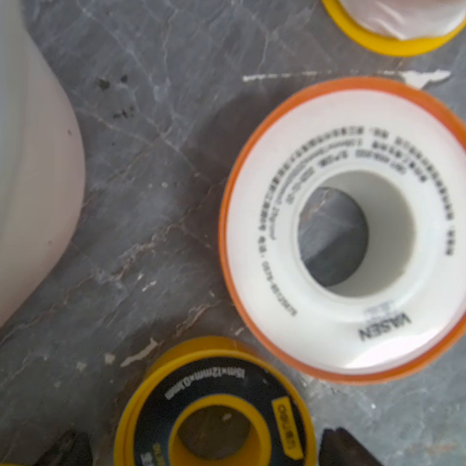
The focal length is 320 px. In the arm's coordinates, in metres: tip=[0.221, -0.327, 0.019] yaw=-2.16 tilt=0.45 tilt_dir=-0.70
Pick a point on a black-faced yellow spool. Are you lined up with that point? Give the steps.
Black-faced yellow spool: at (214, 447)
Going straight down, the gripper lands at: (202, 422)
Offset right in the image: about 0.004 m
Offset up in the image: about -0.008 m
Image right, in the arm's axes = (cos(yaw), sin(yaw)) = (cos(-2.16), sin(-2.16)) = (-0.556, -0.831)
Image up, in the arm's axes = (-sin(yaw), cos(yaw)) = (0.831, -0.556)
Move = offset right * image right + offset up * image up = 0.004 * (-0.556, -0.831) + (-0.008) * (0.831, -0.556) = (-0.009, 0.001) m
Goal = tip + move = (0.221, -0.327) + (-0.009, 0.001) = (0.212, -0.326) m
Distance to move = sqrt((-0.009)^2 + 0.001^2) = 0.009 m
Lined up (within 0.02 m)? 0.009 < 0.02, so yes
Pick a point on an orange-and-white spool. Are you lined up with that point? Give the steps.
Orange-and-white spool: at (358, 230)
Going straight down, the gripper lands at: (202, 422)
Offset right in the image: about 0.052 m
Offset up in the image: about 0.060 m
Image right, in the arm's axes = (cos(yaw), sin(yaw)) = (cos(-2.16), sin(-2.16)) = (-0.556, -0.831)
Image up, in the arm's axes = (-sin(yaw), cos(yaw)) = (0.831, -0.556)
Move = offset right * image right + offset up * image up = 0.052 * (-0.556, -0.831) + 0.060 * (0.831, -0.556) = (0.021, -0.077) m
Goal = tip + move = (0.221, -0.327) + (0.021, -0.077) = (0.242, -0.404) m
Distance to move = sqrt(0.021^2 + (-0.077)^2) = 0.080 m
Lined up (within 0.02 m)? 0.080 >= 0.02, so no
